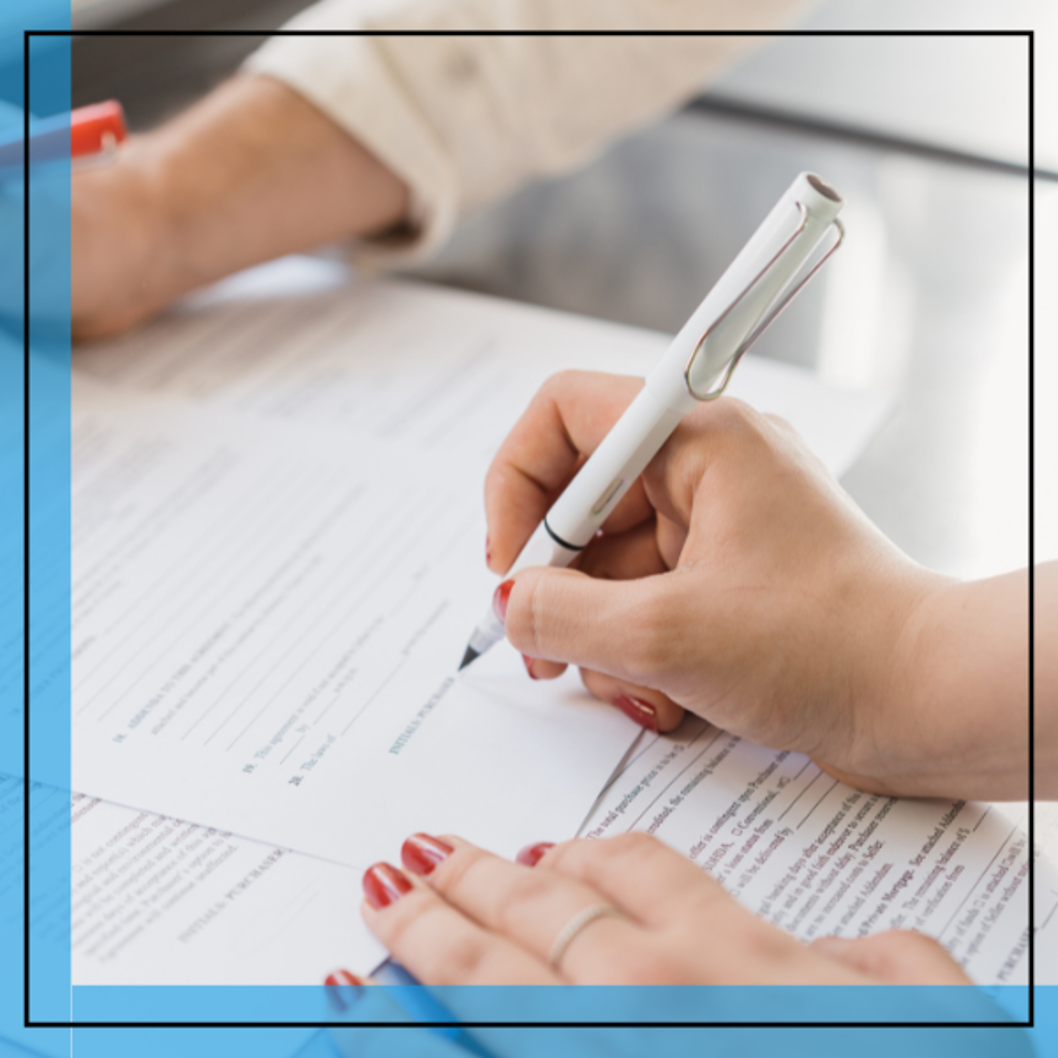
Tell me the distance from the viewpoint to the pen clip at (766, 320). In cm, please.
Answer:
I'd say 40.1 centimeters.
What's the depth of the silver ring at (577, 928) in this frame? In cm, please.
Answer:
I'd estimate 36.9 centimeters.
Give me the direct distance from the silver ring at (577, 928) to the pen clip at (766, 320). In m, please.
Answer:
Somewhere around 0.138 meters.
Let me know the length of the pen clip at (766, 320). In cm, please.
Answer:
Around 5.1 centimeters long.
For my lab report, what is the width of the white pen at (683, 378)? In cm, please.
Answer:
1.4 centimeters wide.
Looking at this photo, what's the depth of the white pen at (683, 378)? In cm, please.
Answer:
The white pen at (683, 378) sits about 40.1 centimeters away.
